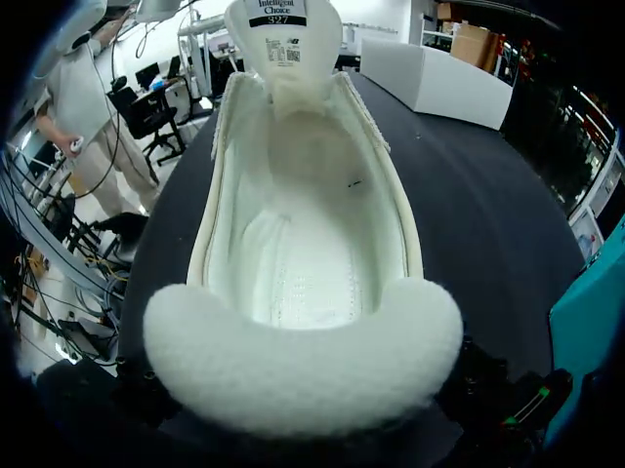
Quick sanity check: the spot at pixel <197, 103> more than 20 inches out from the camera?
Yes

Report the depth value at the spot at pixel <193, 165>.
About 22.5 centimetres

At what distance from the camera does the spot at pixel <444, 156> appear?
About 23.0 centimetres

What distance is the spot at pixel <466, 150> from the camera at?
About 24.8 centimetres

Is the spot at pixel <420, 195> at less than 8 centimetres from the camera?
No

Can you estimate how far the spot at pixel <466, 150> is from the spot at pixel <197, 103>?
About 199.4 centimetres

